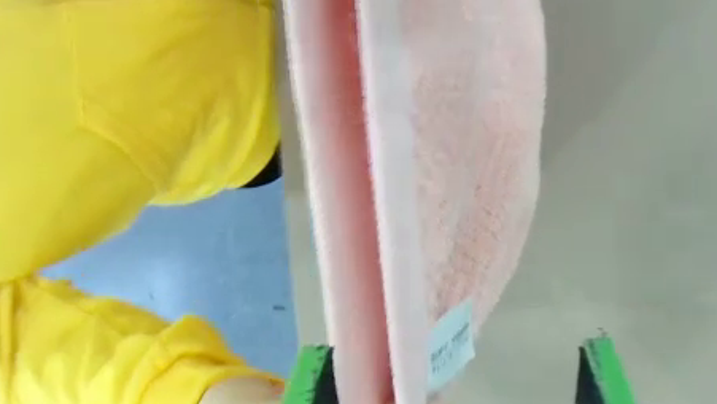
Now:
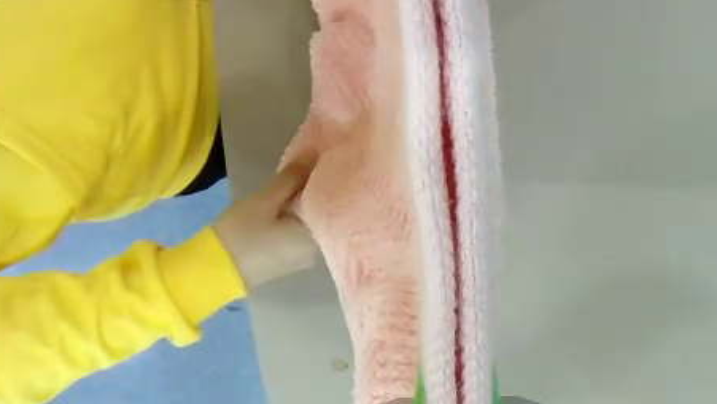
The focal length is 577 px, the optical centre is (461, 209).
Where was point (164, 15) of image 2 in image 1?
[232, 23]
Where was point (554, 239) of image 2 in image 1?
[570, 243]
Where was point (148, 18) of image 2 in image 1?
[218, 24]
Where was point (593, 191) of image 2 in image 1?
[608, 201]
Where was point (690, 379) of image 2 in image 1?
[692, 384]
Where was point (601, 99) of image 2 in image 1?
[618, 117]
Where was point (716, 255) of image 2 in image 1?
out of view
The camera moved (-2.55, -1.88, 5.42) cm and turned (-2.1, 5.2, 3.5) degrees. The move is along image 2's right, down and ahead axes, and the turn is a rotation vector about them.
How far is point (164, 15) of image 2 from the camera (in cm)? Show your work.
Match in image 1: (232, 23)
Lens distortion: too large to triangulate
Depth ≈ 48.5 cm
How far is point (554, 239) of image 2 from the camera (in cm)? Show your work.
Match in image 1: (570, 243)
Lens distortion: small
Corrected for the turn = (570, 243) rotated by (2.1, -5.2, -3.5) degrees = (518, 216)
Shift in x = 518 − 554 = -36 px
Pixels from centre = 518 − 461 = 57 px
Depth = (focal length × move right − pixels from centre × move ahead) ÷ shift = (577 × (-2.55) − 57 × 5.42) ÷ (-36) = (-1471.35 − 308.94) ÷ (-36) = -1780.29 ÷ (-36) = 49.5 cm
